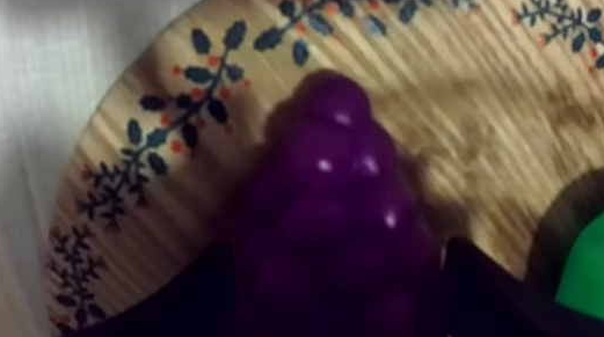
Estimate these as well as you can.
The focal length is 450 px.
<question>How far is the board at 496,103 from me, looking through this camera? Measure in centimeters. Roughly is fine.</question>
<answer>It's roughly 14 cm from the lens.</answer>
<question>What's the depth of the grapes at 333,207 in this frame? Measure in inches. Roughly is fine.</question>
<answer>4 in, roughly.</answer>
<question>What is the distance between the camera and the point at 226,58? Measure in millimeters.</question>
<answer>Maybe 131 mm.</answer>
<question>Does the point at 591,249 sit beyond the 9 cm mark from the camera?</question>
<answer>Yes</answer>
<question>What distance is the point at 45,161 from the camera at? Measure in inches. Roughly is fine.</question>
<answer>It's about 6 in away.</answer>
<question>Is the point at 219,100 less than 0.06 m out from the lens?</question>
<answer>No</answer>
